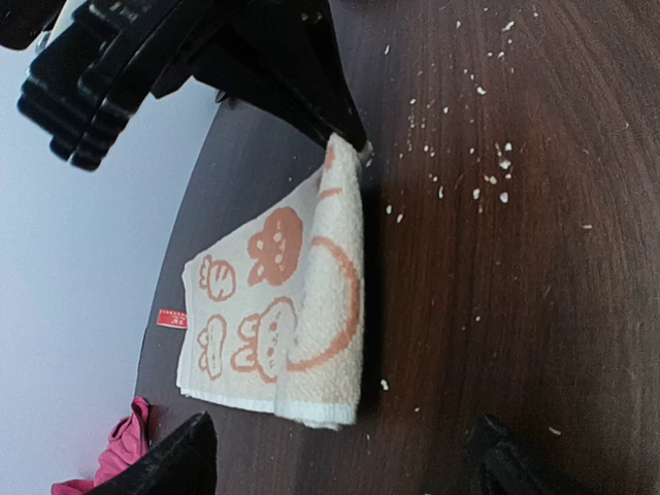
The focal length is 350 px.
(1) Which way should the wrist camera pan, left or right, to bring the red tag at (170, 319) to the middle of the image?
A. left
B. right
Solution: A
(2) In which direction, left or right, would the red tag at (170, 319) travel across the frame if it were taken away from the middle?
A. left
B. right
Solution: A
